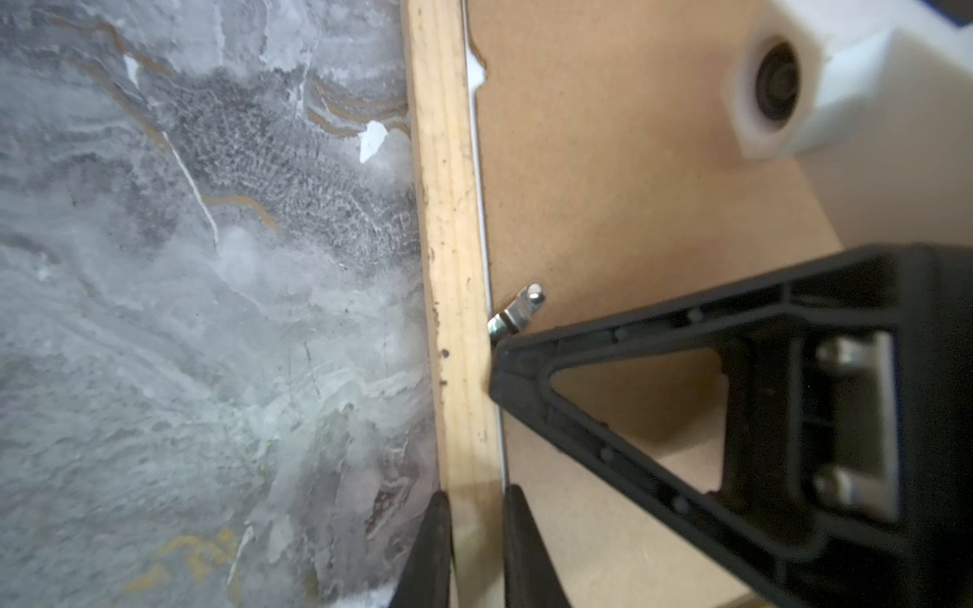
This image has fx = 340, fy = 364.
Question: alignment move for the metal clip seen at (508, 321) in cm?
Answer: 1.0cm right and 4.0cm up.

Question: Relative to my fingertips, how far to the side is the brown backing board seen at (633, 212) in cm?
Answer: Roughly 5.4cm right for the brown backing board seen at (633, 212).

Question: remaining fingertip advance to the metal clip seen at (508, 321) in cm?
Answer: About 2.7cm.

